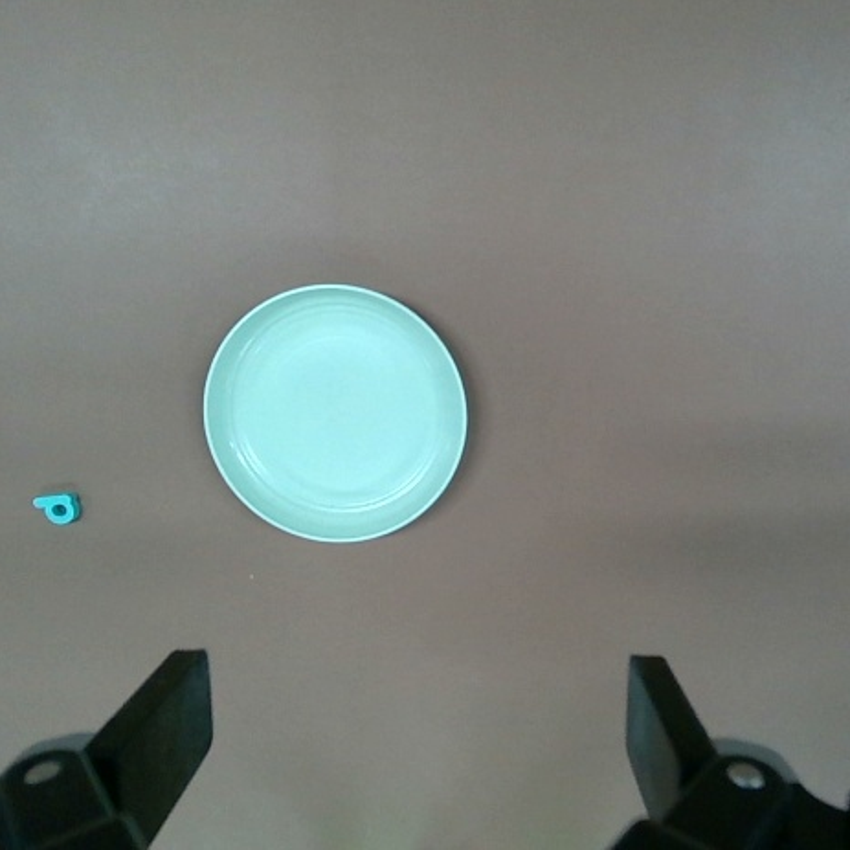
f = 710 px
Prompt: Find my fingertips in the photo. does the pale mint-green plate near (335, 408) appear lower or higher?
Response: Higher

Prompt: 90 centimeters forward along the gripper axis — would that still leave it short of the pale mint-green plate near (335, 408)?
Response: No

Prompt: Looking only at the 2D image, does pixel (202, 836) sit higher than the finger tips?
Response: No

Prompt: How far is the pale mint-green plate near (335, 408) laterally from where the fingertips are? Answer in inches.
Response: 3.7 inches left

